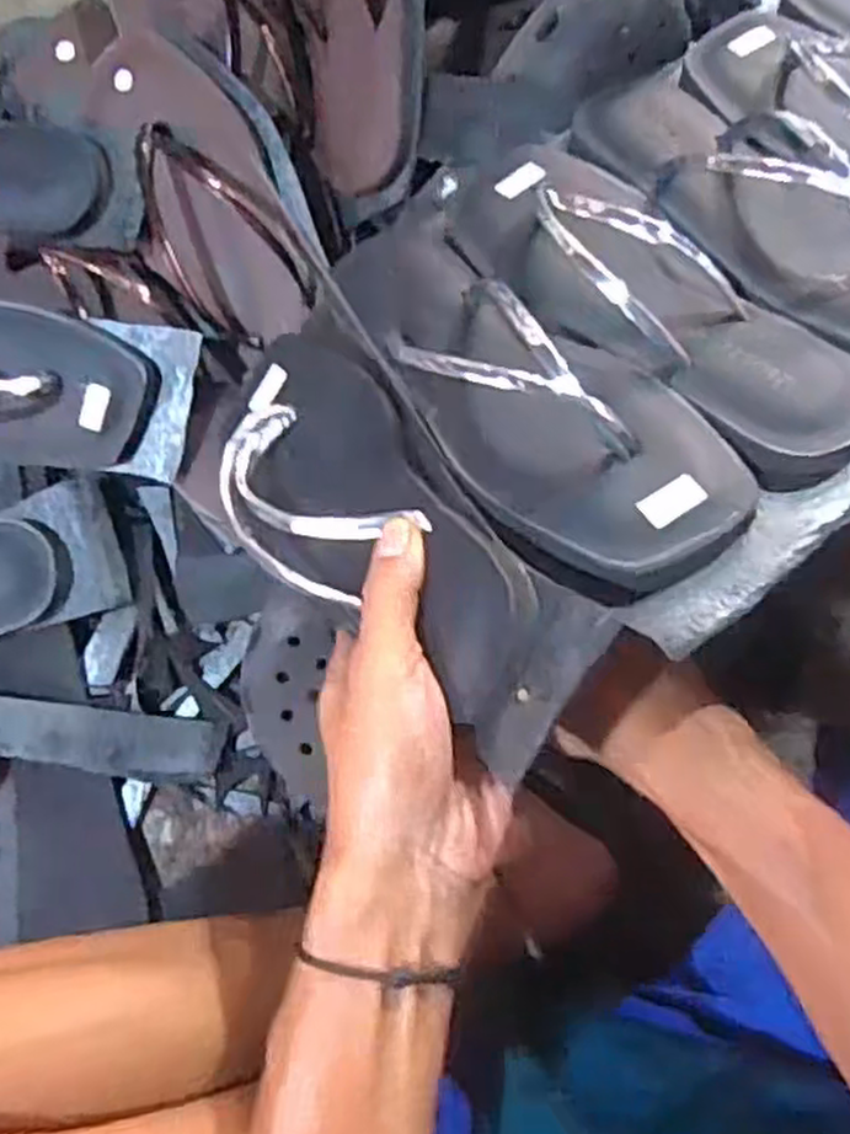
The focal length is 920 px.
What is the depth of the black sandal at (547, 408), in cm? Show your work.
Endpoints: (363, 243), (694, 572)
True size ≈ 19.3 cm
Size in the image = sqrt((694 - 363)^2 + (572 - 243)^2) = 467 px
Depth = focal length * true size / size in the image = 920 * 19.3 / 467 = 38.0 cm
